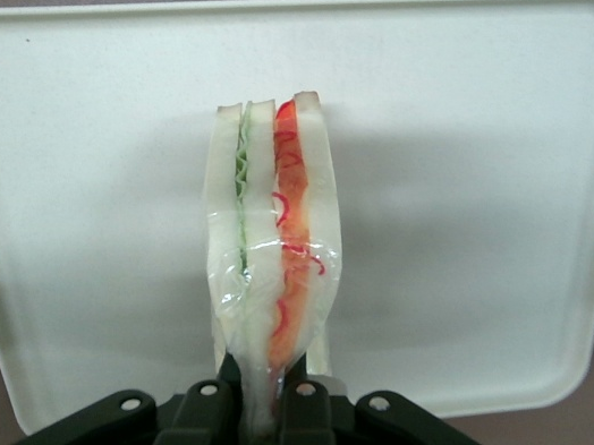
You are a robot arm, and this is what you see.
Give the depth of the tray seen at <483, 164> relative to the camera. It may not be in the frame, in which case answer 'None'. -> 25 centimeters
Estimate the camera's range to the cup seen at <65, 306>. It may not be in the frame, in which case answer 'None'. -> None
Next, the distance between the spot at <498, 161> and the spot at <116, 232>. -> 22 centimeters
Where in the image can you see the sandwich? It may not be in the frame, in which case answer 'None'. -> <273, 265>
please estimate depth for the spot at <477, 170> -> 25 centimeters
